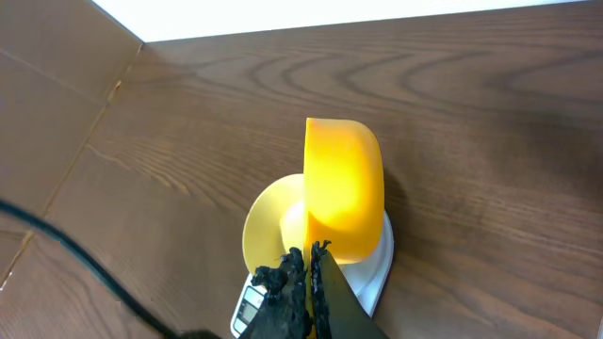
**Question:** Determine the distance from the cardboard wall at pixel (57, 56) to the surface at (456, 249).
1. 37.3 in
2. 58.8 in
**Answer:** 1. 37.3 in

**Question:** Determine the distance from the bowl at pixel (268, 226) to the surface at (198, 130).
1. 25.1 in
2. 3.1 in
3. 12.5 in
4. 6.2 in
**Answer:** 3. 12.5 in

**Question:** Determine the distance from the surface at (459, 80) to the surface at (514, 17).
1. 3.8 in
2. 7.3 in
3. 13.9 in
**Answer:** 1. 3.8 in

